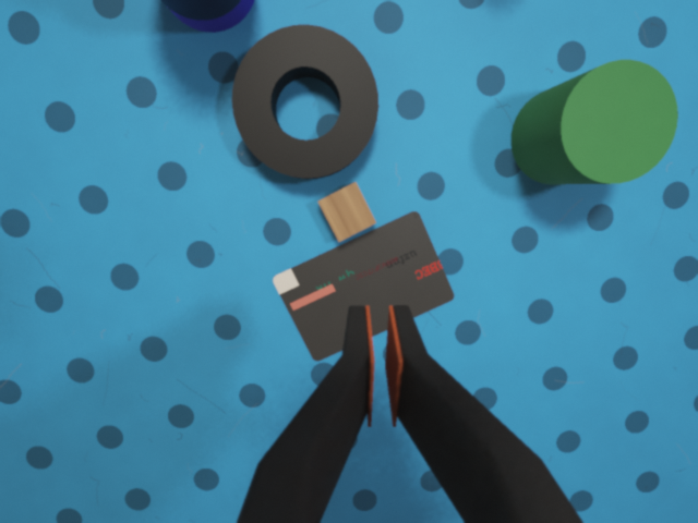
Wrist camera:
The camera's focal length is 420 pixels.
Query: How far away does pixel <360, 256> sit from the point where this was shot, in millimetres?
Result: 222 mm
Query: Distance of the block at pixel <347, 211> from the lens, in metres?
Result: 0.207 m
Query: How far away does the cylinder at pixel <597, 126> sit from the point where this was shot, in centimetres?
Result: 16.9 cm
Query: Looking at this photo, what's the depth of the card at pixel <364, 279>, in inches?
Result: 8.8 in
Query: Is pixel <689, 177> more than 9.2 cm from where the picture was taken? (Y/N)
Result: Y
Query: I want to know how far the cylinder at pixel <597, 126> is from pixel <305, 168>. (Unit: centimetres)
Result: 12.4 cm
